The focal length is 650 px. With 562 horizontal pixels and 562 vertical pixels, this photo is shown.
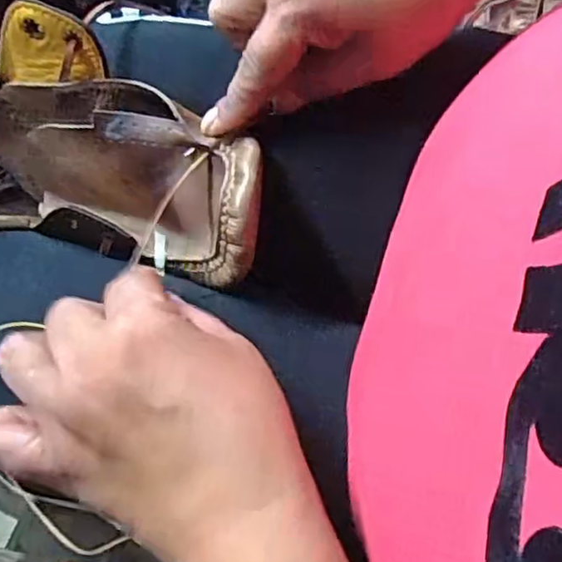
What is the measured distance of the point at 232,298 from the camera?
327 millimetres

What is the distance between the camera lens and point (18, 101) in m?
0.329

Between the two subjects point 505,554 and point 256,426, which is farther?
point 256,426

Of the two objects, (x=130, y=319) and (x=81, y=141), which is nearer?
(x=130, y=319)

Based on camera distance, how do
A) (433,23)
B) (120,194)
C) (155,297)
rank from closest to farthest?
1. (155,297)
2. (433,23)
3. (120,194)

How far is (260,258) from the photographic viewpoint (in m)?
0.334

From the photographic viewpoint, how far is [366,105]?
31.3cm

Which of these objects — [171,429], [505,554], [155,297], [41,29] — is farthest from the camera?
[41,29]

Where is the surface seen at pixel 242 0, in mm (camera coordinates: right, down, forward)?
(-17, -122, 280)

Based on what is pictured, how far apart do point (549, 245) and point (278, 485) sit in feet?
0.378

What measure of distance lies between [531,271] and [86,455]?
160 millimetres

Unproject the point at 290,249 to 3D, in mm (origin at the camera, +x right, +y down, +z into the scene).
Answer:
(5, -16, 334)

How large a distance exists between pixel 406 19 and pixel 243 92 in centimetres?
7.7

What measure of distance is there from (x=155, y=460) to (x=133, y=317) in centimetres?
5.0

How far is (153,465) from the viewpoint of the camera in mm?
217

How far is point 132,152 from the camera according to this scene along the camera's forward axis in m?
0.319

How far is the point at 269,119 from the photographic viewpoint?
317mm

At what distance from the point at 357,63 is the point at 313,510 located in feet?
0.606

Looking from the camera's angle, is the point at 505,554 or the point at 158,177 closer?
the point at 505,554

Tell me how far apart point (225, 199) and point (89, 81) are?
0.090m

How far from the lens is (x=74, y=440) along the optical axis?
0.755 ft

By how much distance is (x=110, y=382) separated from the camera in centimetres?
22.1

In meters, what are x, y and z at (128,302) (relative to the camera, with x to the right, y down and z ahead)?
(-0.056, 0.008, 0.237)
